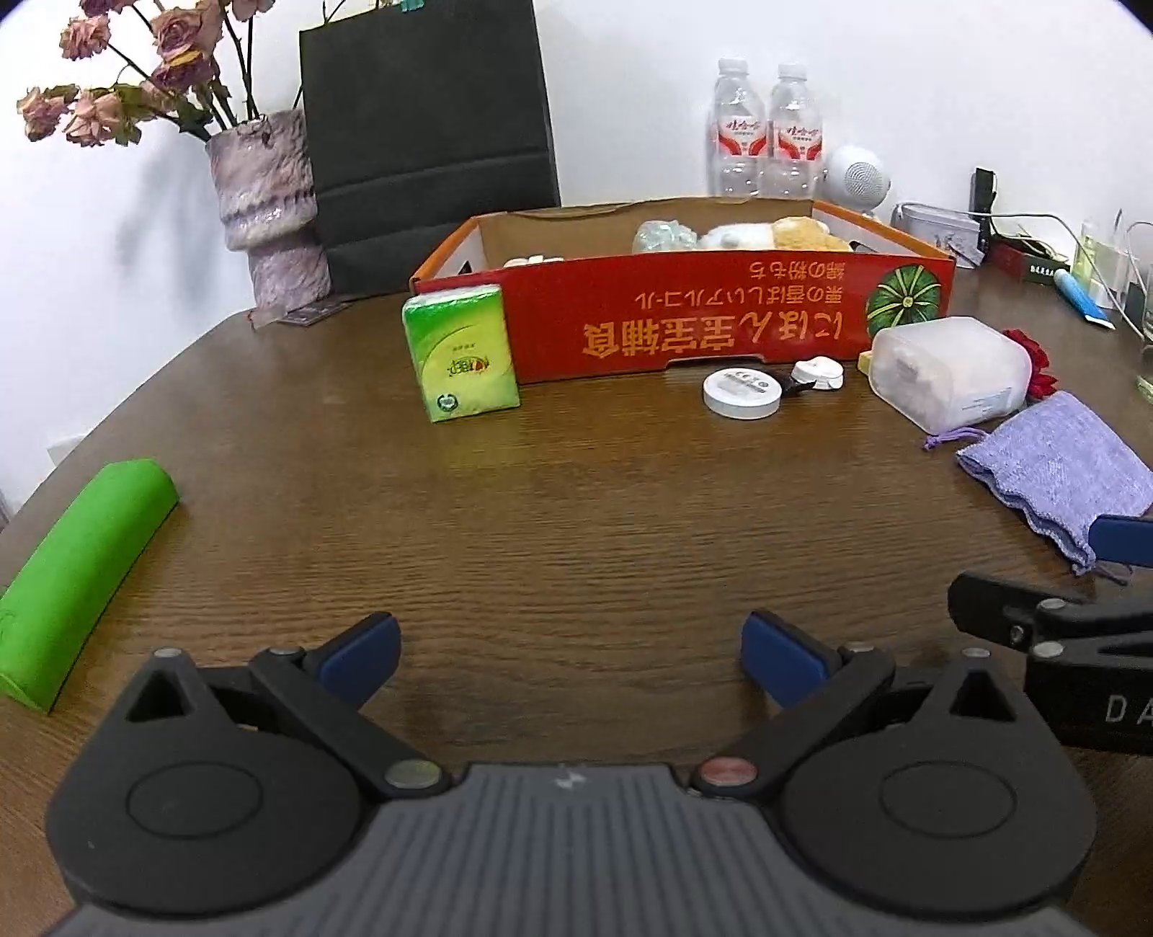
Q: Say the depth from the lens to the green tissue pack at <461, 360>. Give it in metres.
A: roughly 0.25 m
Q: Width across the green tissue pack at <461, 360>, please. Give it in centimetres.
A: roughly 5 cm
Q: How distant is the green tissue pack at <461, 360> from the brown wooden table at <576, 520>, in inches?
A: roughly 4 in
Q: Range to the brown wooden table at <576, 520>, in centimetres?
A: roughly 20 cm
